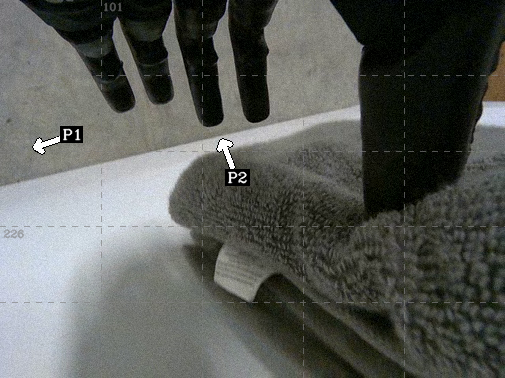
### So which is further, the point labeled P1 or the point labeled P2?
the point labeled P2

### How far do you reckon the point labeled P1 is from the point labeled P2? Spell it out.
thirty-three centimetres

